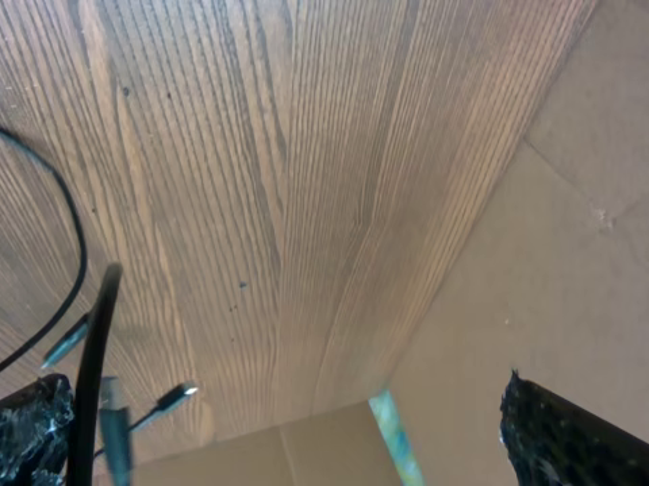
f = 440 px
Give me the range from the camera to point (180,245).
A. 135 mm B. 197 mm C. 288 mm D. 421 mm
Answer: D
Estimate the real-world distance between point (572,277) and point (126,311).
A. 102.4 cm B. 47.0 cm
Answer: B
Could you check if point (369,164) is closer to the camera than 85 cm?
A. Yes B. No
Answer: A
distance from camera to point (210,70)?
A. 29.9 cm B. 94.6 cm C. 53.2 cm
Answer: A
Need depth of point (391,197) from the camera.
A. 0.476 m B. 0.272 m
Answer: A
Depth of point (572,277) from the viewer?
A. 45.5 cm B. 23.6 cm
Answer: A
